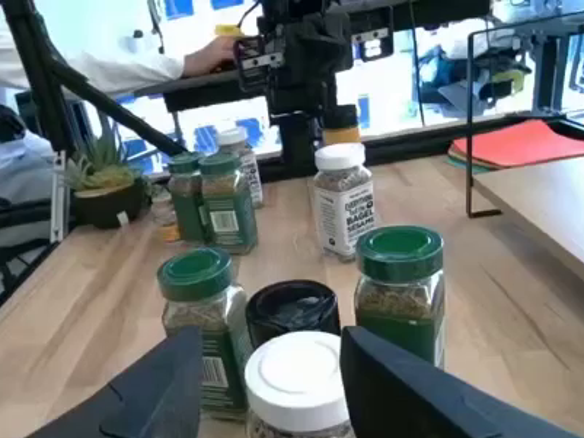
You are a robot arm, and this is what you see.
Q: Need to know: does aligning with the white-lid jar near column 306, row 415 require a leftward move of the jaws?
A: No.
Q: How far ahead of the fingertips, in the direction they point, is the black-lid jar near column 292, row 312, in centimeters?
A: 10.4 cm.
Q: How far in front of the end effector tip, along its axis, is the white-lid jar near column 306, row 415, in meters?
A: 0.038 m.
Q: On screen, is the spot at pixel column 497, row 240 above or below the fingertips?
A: Above.
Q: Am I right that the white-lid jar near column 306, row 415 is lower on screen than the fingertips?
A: Yes.
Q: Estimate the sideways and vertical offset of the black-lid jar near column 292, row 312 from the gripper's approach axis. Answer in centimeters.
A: Right: 1.8 cm and down: 4.3 cm.
